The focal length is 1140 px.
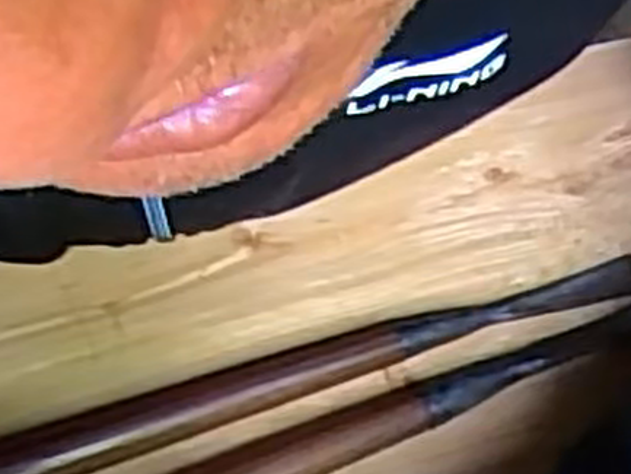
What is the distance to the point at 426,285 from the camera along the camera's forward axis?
0.438 meters

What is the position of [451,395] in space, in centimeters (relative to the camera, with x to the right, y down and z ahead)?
(4.7, 5.5, 39.5)

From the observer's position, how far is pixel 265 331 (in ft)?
1.403

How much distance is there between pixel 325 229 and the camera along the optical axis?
0.455 m

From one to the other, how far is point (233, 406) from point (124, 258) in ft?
0.286

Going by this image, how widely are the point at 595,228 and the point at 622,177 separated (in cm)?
3.0

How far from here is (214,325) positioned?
17.02 inches

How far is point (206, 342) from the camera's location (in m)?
0.427

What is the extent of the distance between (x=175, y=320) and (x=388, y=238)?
3.43 inches

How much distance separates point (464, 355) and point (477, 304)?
21 millimetres

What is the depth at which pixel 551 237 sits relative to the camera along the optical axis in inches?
17.69

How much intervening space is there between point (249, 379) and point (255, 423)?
18mm

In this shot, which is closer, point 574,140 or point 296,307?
point 296,307

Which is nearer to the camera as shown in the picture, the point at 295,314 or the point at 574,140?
the point at 295,314

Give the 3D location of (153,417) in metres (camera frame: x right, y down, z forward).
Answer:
(-0.054, 0.061, 0.401)

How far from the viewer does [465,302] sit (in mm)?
434

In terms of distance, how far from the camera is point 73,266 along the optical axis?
45.4 cm

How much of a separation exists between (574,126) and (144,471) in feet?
0.741

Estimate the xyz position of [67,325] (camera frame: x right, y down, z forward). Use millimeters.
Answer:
(-91, 33, 440)

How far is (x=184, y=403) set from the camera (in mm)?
402
